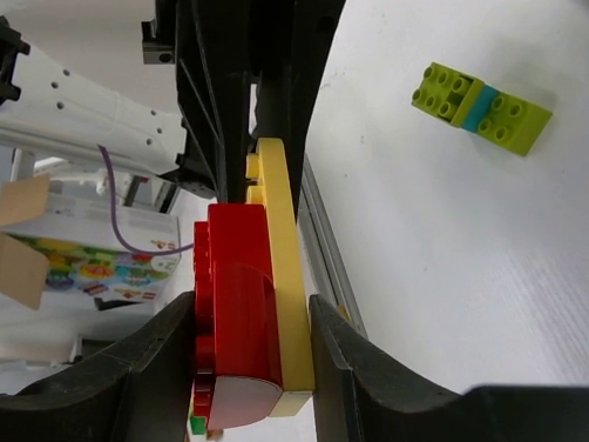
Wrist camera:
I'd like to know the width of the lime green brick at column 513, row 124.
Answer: Approx. 1.3 in
